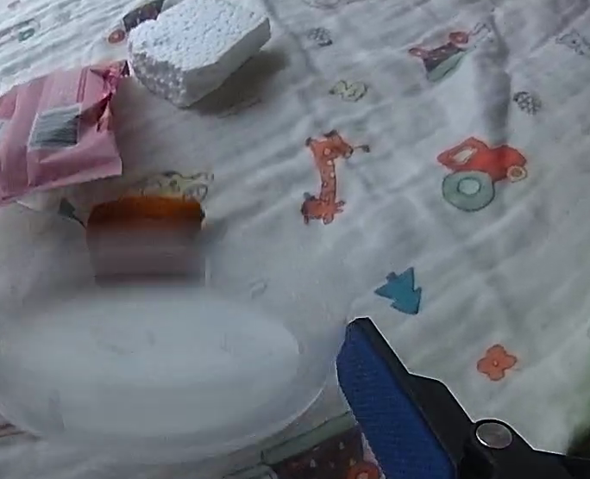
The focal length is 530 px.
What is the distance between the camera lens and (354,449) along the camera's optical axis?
0.539 ft

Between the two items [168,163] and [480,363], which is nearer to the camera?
[480,363]

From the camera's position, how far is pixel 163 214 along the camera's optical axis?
21.1cm

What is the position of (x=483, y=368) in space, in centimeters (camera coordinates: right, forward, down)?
(6.7, 17.2, 4.4)

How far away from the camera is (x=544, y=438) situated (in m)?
0.153

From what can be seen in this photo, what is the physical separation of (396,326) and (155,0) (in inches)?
10.36

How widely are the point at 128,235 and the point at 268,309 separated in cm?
6.6

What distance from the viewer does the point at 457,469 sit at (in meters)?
0.078

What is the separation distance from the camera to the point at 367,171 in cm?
22.9

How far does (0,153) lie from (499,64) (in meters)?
0.249

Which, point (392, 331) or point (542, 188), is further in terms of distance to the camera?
point (542, 188)

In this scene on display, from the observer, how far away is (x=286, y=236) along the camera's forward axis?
8.47 inches

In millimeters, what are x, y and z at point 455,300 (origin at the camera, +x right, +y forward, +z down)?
(60, 188, 23)

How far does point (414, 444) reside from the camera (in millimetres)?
89

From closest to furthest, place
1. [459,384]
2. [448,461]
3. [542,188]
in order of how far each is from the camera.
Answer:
[448,461] → [459,384] → [542,188]

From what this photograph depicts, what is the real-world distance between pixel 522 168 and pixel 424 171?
4.5 centimetres

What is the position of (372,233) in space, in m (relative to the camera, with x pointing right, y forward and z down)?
(0.031, 0.209, -0.002)

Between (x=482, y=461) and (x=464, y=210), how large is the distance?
14.3cm

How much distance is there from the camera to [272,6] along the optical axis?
0.999ft

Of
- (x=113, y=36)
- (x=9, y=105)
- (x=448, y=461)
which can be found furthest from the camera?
(x=113, y=36)

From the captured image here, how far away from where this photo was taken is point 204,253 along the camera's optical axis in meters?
0.213

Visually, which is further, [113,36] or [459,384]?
[113,36]

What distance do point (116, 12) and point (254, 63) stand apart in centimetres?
12.7
